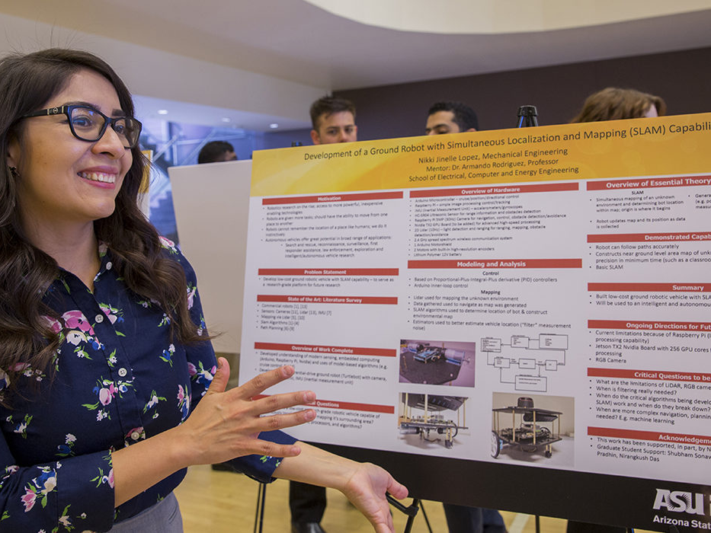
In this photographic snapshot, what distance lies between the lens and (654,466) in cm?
126

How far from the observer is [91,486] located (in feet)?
3.14

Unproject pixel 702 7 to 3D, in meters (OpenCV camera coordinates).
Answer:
(3.29, -2.47, 5.94)

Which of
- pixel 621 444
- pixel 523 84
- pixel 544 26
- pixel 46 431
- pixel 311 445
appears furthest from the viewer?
pixel 523 84

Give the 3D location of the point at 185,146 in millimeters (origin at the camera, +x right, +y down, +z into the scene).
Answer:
(-2456, -1734, 8575)

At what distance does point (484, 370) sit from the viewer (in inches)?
54.4

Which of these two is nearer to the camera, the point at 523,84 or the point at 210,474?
the point at 210,474

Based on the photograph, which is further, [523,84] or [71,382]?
[523,84]

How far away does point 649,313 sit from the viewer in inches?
50.8

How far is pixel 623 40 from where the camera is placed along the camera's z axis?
23.0ft

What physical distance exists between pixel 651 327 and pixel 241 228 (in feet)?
4.88

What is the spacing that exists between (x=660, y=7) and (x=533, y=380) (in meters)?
6.09

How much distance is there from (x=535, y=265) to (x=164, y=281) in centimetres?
81

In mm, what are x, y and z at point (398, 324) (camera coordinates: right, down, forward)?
(103, 140, 1452)

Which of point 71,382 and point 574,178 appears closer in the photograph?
point 71,382

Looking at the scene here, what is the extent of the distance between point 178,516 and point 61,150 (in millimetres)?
828

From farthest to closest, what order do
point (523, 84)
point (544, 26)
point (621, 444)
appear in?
point (523, 84) > point (544, 26) > point (621, 444)

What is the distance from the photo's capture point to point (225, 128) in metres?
9.26

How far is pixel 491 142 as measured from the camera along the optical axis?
143 cm

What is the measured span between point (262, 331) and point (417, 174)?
57cm

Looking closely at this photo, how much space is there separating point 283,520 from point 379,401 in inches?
77.7

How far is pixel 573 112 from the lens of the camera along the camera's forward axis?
26.3 feet

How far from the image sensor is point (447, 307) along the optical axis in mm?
1423
